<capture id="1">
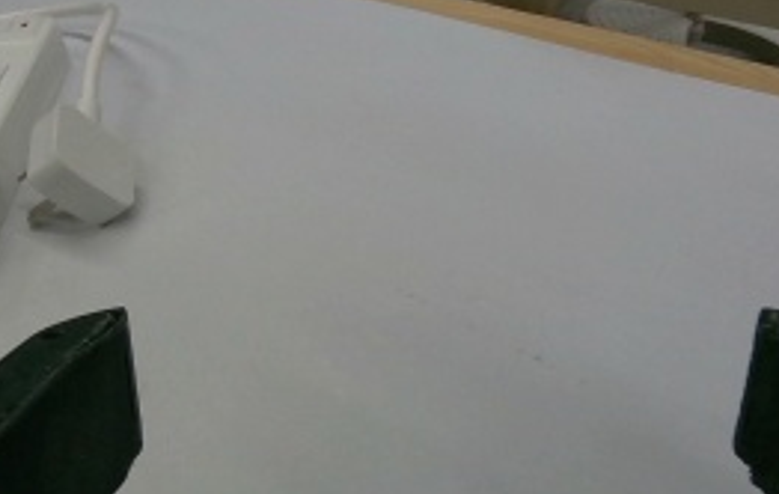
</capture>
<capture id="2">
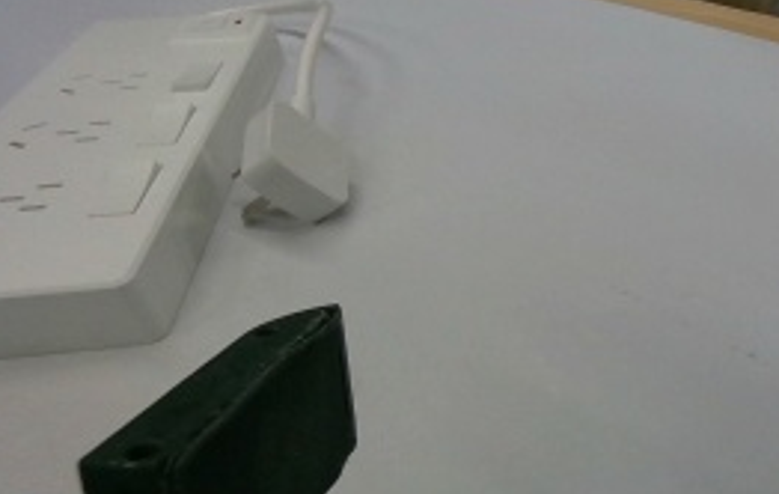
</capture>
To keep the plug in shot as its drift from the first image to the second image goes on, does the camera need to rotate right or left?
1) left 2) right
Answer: 2
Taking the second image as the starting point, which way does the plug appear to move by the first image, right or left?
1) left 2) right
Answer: 1
